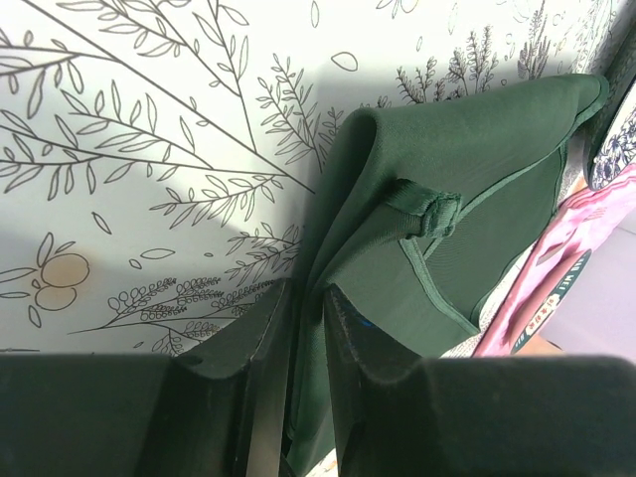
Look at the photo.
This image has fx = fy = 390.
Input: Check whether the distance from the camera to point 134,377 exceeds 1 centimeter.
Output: Yes.
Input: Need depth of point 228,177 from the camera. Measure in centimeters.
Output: Approximately 10.7 centimeters.
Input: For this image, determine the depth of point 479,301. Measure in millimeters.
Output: Approximately 364 millimeters.
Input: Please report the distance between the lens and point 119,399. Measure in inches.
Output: Approximately 1.2 inches.
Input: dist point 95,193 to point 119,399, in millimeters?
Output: Approximately 68 millimeters.
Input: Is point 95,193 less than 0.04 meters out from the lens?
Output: No.
